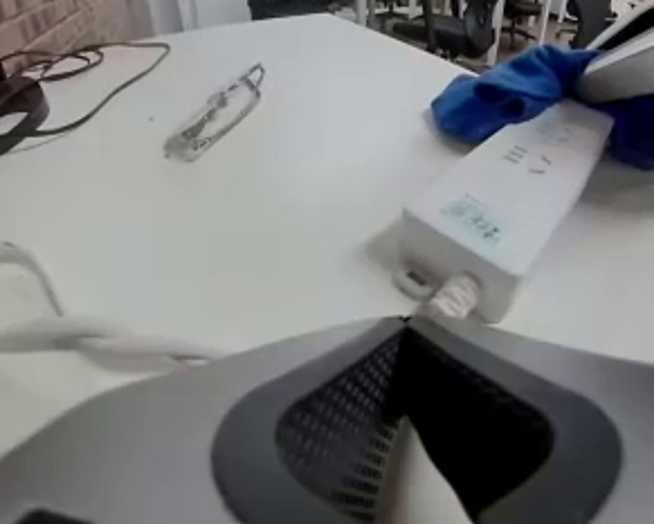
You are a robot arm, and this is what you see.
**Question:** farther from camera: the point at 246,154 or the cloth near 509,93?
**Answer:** point at 246,154

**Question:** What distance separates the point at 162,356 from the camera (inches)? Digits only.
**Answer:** 5.3

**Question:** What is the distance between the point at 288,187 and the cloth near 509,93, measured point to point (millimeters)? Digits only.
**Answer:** 147

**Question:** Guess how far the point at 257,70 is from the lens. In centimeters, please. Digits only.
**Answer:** 31.7

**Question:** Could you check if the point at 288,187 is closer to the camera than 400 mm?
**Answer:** Yes

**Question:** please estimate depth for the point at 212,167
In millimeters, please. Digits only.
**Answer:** 213

